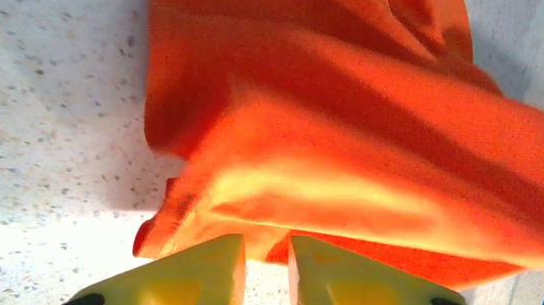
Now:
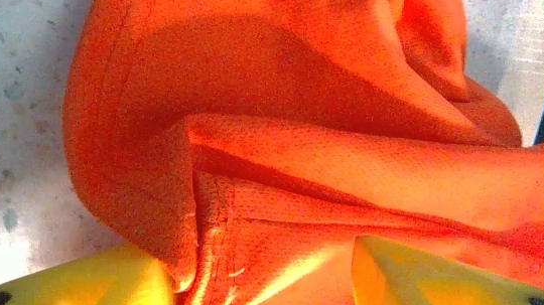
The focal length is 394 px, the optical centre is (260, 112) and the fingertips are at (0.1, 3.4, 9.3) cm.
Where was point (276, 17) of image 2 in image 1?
out of view
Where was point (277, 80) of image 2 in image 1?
[293, 6]
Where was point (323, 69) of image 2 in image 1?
[327, 4]
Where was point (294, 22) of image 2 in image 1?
out of view
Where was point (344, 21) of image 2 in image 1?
out of view
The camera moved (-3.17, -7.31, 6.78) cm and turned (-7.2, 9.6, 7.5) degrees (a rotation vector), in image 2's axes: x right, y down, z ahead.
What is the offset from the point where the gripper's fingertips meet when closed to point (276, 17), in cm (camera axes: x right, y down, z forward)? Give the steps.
Match in image 1: out of view, so can't triangulate
Depth ≈ 13.5 cm
Right of the camera = (x − centre x) × depth ÷ focal length = (276 − 260) × 13.5 ÷ 394 = 0.5 cm
Down from the camera = (y − centre y) × depth ÷ focal length = (17 − 112) × 13.5 ÷ 394 = -3.3 cm
From the fingertips = (right, down, depth) − fingertips = (0.5, -3.3, 13.5) − (0.1, 3.4, 9.3) = (0.4, -6.7, 4.2) cm
Would closing now pinch that exact spot? no
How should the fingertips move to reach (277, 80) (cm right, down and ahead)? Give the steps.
Match in image 1: (293, 6)
Lens distortion: small
Corrected for the turn = (293, 6) rotated by (7.2, -9.6, -7.5) degrees = (209, -49)
Disparity in y = -49 − 80 = -129 px
Pixels from centre = -49 − 112 = -161 px
Depth = (focal length × move down − pixels from centre × move ahead) ÷ disparity = (394 × (-7.31) − (-161) × 6.78) ÷ (-129) = (-2880.14 − (-1091.58)) ÷ (-129) = -1788.56 ÷ (-129) = 13.9 cm
Right of the camera = (x − centre x) × depth ÷ focal length = (277 − 260) × 13.9 ÷ 394 = 0.6 cm
Down from the camera = (y − centre y) × depth ÷ focal length = (80 − 112) × 13.9 ÷ 394 = -1.1 cm
From the fingertips = (right, down, depth) − fingertips = (0.6, -1.1, 13.9) − (0.1, 3.4, 9.3) = (0.5, -4.5, 4.6) cm
Would closing now pinch that exact spot? no
